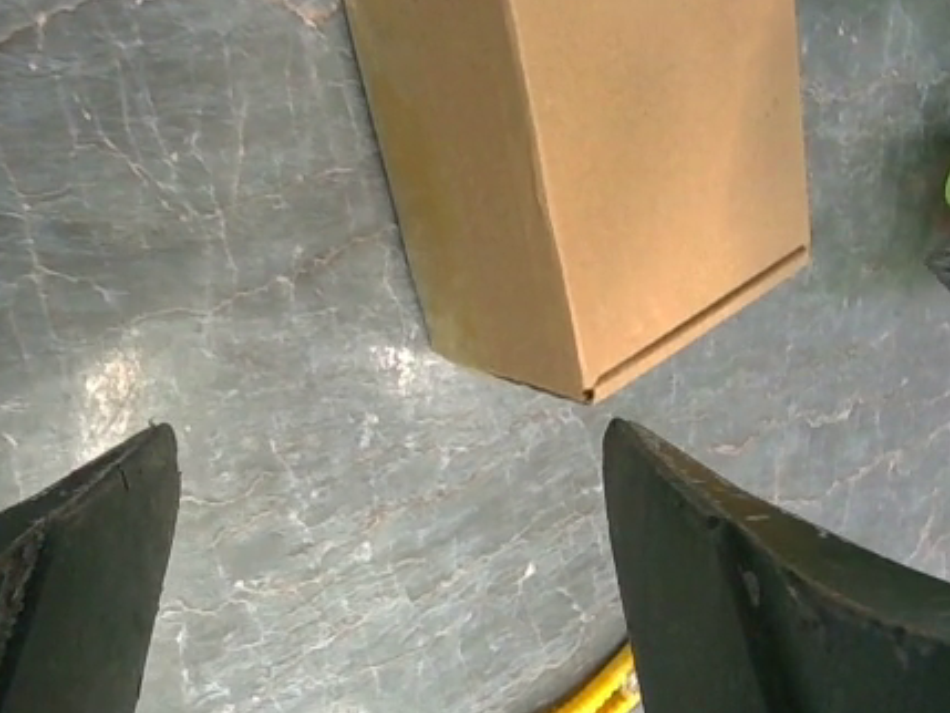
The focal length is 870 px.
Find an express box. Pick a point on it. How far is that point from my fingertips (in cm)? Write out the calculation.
Where the fingertips would meet: at (387, 452), depth: about 14.9 cm
Express box: at (610, 116), depth: about 20.3 cm
Forward = object depth - fingertip depth = 20.3 - 14.9 = 5.4 cm
Right of the fingertips: about 5.1 cm
Down from the fingertips: about -7.1 cm
Total distance = sqrt(forward^2 + right^2 + down^2) = sqrt(5.4^2 + 5.1^2 + (-7.1)^2) = 10.3 cm
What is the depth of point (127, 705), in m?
0.123
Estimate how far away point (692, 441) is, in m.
0.349
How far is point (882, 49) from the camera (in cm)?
37.0
